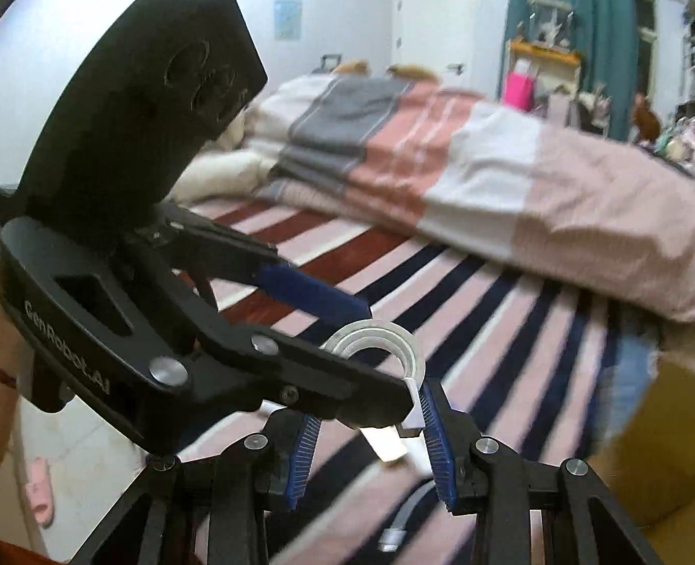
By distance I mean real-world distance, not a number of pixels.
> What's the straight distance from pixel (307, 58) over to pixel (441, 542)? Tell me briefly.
roughly 114.6 inches
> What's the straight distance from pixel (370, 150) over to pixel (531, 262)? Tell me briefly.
roughly 13.8 inches
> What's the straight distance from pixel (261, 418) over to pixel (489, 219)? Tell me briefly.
roughly 16.5 inches
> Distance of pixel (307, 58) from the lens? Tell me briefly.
Pixel (307, 58) sits about 84.1 inches away.
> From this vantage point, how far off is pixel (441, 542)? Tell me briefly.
Somewhere near 6.9 inches.
